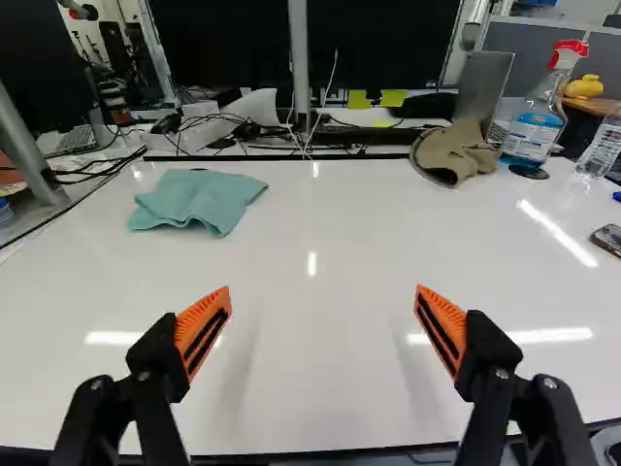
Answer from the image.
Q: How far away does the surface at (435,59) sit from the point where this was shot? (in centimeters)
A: 62.5 cm.
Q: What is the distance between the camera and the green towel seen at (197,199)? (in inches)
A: 16.0 in.
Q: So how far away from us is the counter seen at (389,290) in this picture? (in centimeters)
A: 29.4 cm.
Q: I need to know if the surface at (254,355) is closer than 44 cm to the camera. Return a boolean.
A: True
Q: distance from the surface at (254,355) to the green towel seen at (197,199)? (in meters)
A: 0.298 m.
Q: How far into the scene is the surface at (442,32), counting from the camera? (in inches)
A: 23.0 in.
